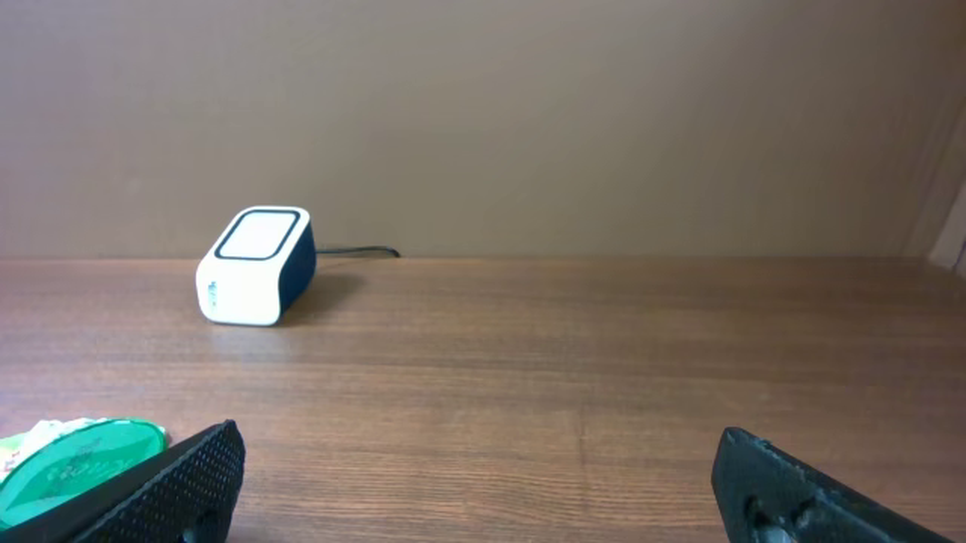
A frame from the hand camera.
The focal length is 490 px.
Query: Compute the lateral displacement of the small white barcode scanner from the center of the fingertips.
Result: 22 cm left.
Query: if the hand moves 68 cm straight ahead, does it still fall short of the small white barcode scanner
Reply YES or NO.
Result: NO.
